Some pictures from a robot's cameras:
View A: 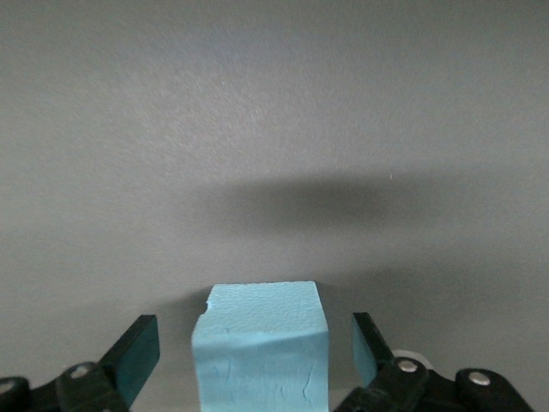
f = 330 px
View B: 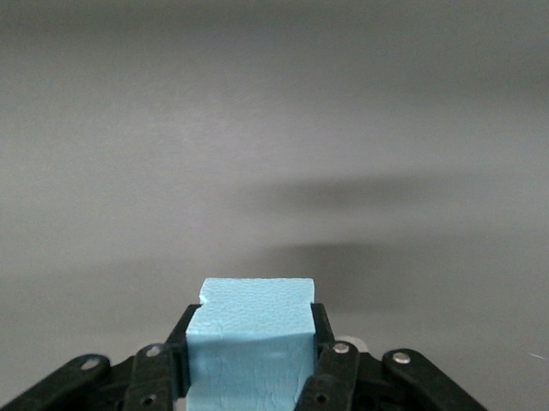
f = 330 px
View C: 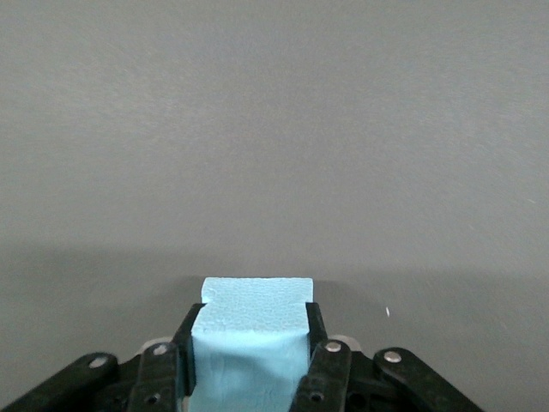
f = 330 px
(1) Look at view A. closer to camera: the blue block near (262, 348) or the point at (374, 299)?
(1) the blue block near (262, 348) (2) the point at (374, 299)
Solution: 1
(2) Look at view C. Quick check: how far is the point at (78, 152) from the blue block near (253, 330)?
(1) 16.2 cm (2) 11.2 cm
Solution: 1
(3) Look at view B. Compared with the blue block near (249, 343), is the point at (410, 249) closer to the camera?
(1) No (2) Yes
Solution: 1
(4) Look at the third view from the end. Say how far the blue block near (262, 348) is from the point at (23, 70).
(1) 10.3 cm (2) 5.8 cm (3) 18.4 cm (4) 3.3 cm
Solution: 3
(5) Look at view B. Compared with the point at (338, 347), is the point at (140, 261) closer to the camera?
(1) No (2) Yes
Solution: 1
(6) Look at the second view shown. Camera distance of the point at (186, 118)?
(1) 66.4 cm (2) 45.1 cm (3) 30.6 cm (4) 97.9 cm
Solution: 3
